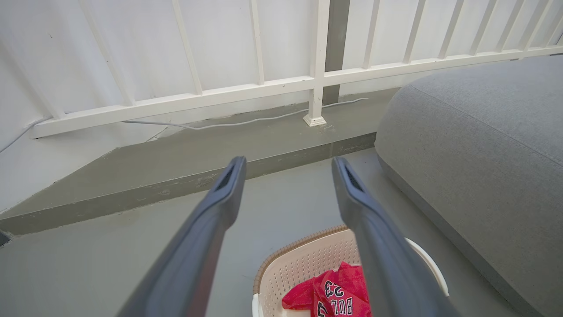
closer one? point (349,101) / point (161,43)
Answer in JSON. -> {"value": "point (161,43)"}
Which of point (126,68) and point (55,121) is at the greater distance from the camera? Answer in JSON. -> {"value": "point (126,68)"}
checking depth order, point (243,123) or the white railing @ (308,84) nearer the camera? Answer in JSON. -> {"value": "white railing @ (308,84)"}
